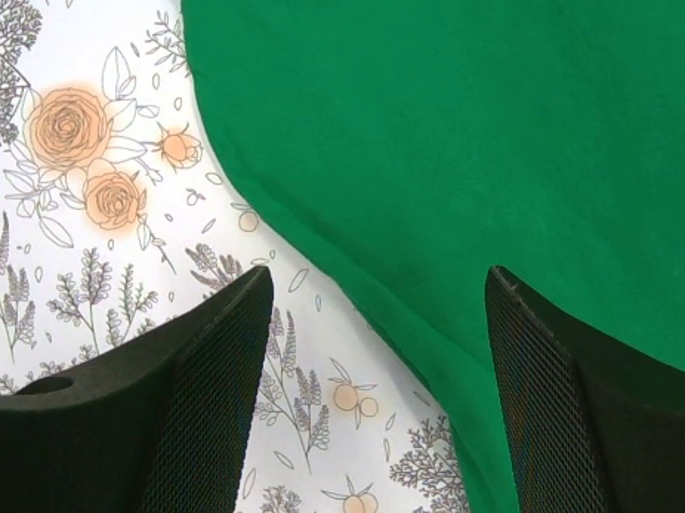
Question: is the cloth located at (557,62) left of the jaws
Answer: no

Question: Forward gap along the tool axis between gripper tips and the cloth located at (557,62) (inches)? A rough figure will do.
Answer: 5

